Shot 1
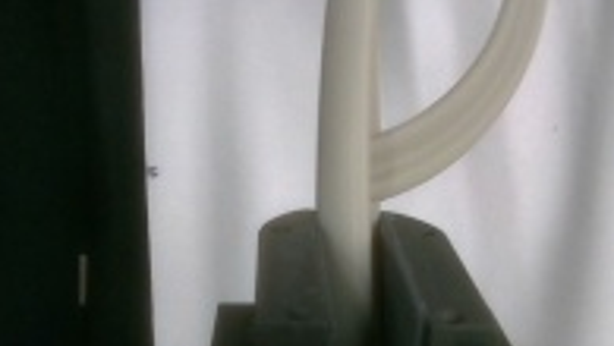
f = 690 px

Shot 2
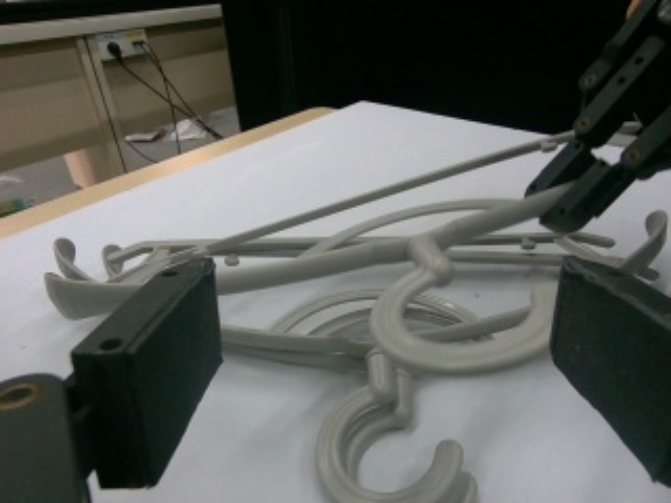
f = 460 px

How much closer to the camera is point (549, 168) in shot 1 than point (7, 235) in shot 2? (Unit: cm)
24.8 cm

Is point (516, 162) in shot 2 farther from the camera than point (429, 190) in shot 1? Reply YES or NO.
YES

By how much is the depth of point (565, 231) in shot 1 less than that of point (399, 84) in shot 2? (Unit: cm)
100.7 cm

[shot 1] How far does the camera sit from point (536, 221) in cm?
18.8 cm

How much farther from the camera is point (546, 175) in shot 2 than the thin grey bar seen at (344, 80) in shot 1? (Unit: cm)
13.3 cm

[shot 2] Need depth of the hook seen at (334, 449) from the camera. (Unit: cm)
21.0 cm

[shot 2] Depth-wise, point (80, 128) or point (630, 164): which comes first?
point (630, 164)

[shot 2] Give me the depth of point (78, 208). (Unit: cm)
48.3 cm

